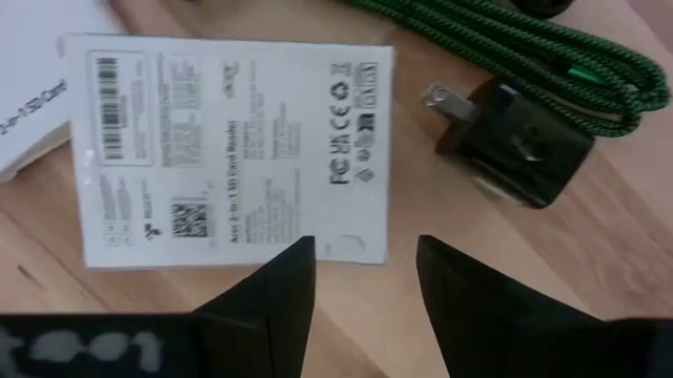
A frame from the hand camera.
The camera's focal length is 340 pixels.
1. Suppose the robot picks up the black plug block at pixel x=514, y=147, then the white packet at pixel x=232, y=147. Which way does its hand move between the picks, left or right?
left
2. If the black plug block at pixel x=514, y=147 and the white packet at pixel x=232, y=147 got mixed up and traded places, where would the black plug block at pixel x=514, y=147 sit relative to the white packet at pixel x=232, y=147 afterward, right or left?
left
